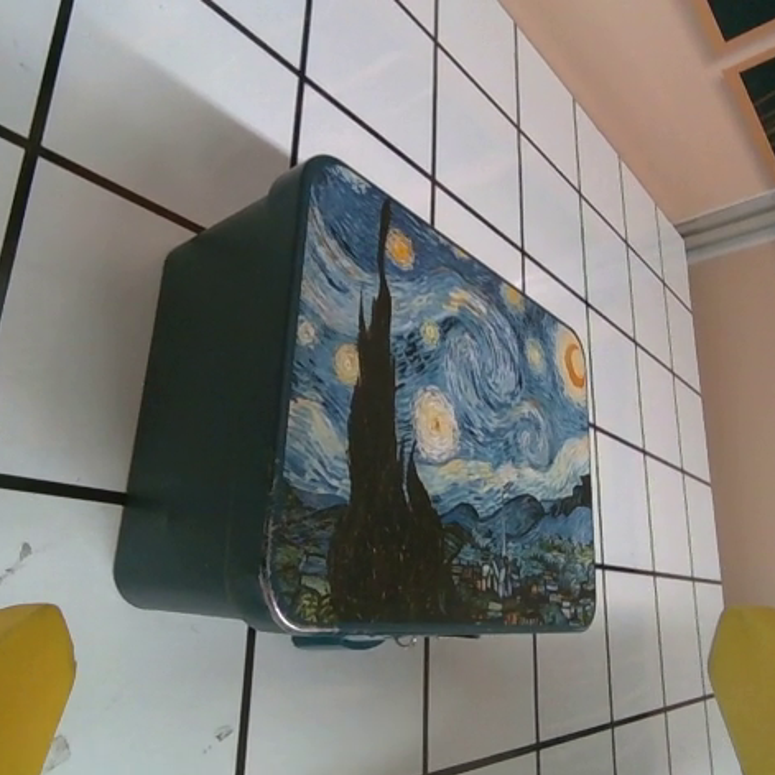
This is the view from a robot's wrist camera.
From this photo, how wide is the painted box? 12.7 centimetres
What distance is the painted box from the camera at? 17.3 centimetres
